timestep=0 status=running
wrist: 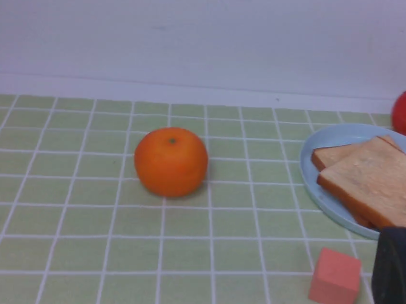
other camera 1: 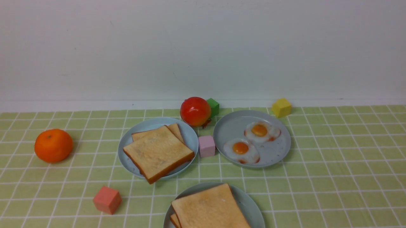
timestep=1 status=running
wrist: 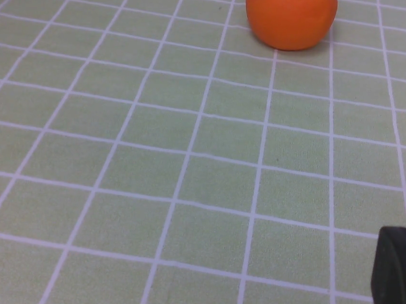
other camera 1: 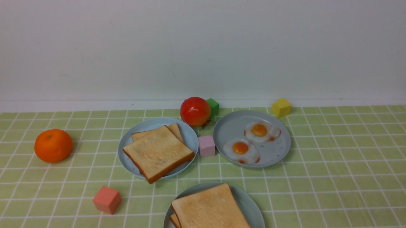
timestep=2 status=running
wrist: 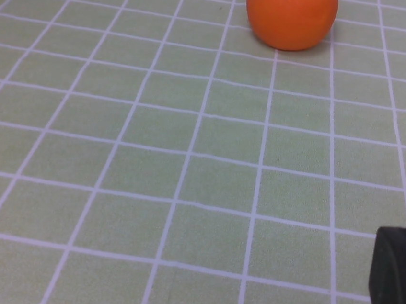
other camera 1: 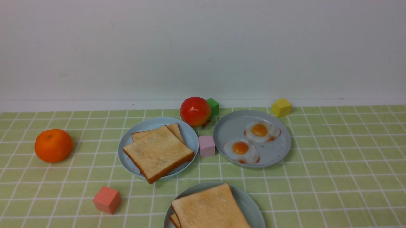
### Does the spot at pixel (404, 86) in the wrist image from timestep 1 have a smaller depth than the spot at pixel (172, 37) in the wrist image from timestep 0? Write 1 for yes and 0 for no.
1

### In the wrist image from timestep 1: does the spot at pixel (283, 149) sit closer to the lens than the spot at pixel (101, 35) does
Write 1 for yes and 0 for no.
1

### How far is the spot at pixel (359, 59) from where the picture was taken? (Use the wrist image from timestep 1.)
366 mm

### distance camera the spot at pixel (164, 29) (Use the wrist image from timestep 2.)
381 mm

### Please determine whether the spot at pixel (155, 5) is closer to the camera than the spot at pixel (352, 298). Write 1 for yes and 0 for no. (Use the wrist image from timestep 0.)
0

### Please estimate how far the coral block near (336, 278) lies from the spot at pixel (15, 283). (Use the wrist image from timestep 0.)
270 mm

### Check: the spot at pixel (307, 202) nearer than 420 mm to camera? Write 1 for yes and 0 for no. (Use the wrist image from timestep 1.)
1

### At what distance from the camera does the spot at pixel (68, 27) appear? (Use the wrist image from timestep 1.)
375 mm

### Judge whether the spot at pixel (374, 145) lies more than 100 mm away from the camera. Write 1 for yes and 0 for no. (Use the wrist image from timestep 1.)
1

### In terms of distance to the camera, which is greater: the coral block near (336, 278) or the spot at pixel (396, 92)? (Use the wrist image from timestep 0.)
the spot at pixel (396, 92)

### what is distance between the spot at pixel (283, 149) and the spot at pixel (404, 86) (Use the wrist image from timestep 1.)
132 mm

